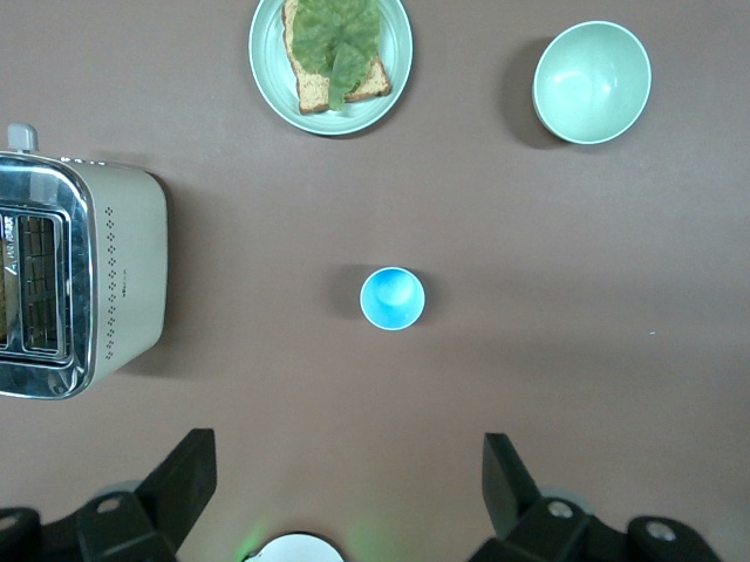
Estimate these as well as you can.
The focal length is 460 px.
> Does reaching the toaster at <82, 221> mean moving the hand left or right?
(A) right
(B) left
B
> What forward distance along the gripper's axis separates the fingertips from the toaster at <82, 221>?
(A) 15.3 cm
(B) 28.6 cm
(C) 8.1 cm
B
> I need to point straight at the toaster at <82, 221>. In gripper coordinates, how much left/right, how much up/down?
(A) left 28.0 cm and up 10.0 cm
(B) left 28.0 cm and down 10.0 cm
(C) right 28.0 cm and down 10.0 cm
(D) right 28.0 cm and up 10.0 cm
A
